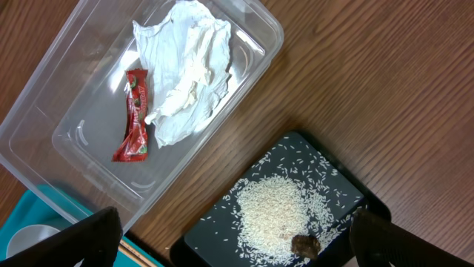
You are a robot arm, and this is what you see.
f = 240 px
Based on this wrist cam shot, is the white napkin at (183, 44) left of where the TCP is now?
yes
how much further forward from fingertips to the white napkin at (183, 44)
around 27.2cm
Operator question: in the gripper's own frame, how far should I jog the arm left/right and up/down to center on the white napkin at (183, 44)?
7.2cm left, then 4.4cm up
